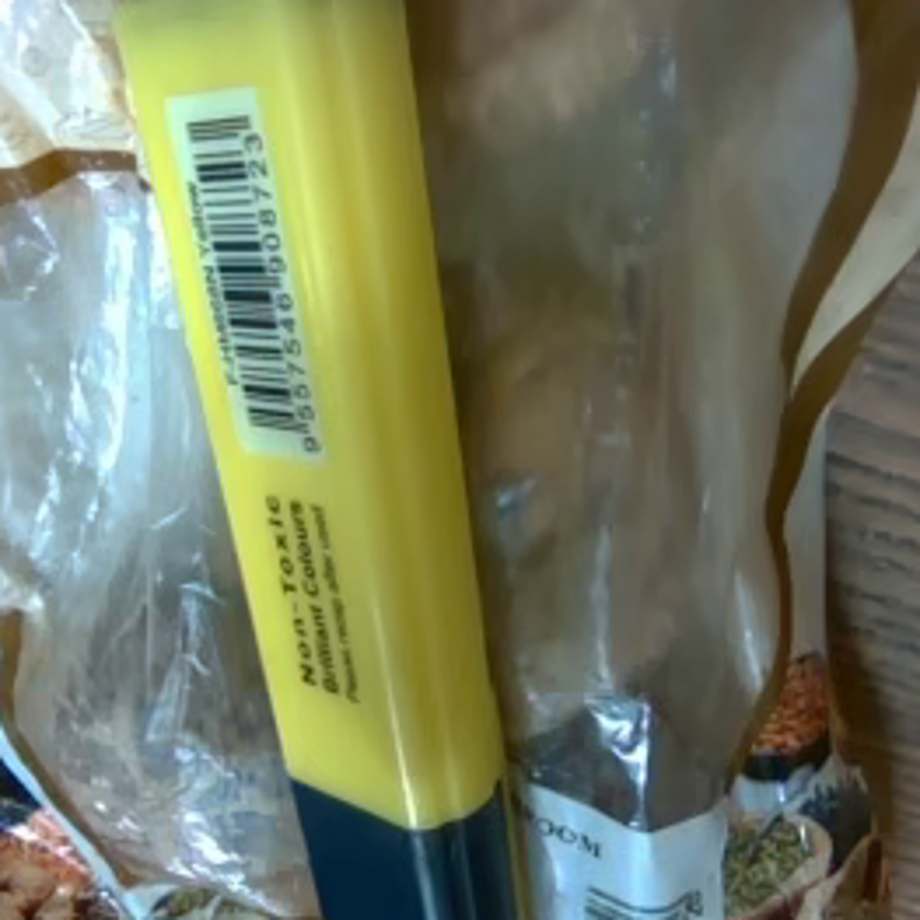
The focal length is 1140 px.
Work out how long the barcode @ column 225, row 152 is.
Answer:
1.1 in.
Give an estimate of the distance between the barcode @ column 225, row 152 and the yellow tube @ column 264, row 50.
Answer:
0.4 in.
